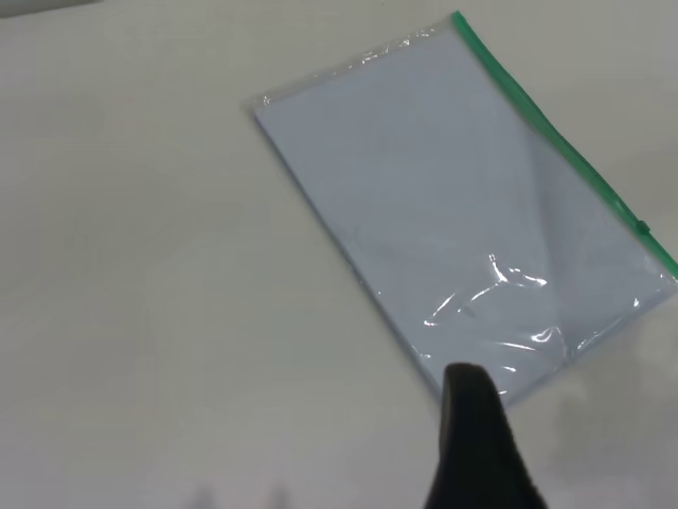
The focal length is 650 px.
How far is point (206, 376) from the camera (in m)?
0.446
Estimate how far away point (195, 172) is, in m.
0.500
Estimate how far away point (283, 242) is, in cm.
49.5
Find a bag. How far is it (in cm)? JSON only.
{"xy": [456, 202], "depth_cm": 53.6}
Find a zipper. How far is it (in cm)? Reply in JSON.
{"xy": [554, 140], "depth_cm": 57.3}
